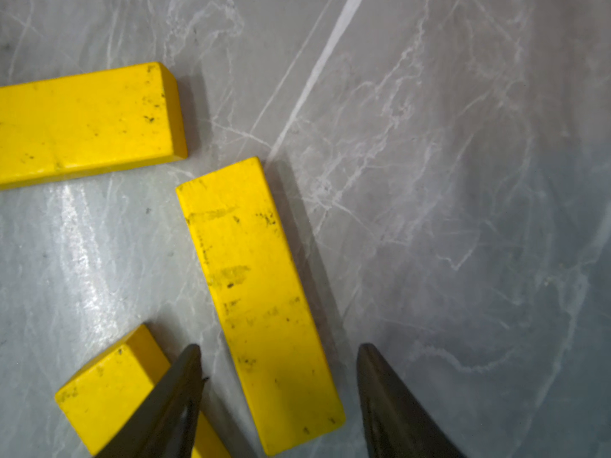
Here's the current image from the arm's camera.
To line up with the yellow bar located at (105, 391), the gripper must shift left.
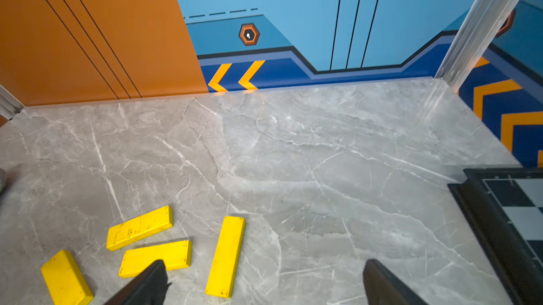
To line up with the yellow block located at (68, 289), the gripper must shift left.
